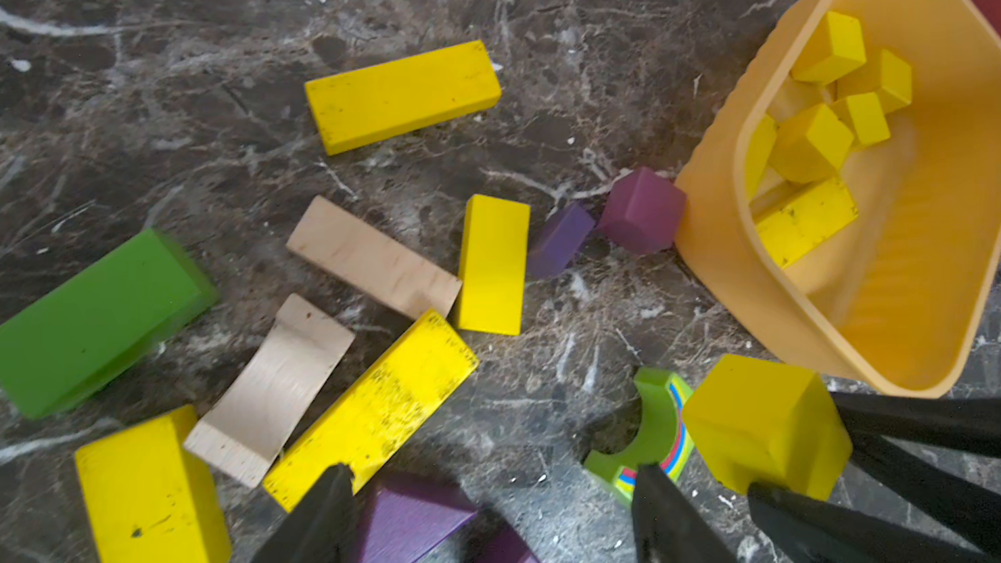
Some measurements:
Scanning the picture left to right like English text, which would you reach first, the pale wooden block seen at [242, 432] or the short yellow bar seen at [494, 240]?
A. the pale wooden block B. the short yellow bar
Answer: A
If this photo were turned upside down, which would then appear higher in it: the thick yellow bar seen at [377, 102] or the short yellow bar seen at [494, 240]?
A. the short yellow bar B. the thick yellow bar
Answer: A
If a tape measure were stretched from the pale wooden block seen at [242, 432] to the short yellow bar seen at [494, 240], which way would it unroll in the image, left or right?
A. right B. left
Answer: A
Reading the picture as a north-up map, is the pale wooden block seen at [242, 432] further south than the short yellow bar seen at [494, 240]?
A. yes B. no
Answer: A
